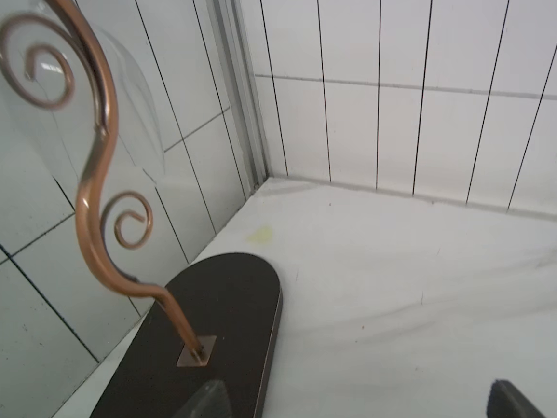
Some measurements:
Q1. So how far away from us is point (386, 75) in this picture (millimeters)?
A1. approx. 377 mm

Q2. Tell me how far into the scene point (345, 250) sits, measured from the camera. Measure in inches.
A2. approx. 13.7 in

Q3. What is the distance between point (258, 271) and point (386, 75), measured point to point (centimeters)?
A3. approx. 26.3 cm

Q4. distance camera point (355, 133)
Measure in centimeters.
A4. approx. 43.9 cm

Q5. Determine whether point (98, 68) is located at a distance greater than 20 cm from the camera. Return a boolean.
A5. false

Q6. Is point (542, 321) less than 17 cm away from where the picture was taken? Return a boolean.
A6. false

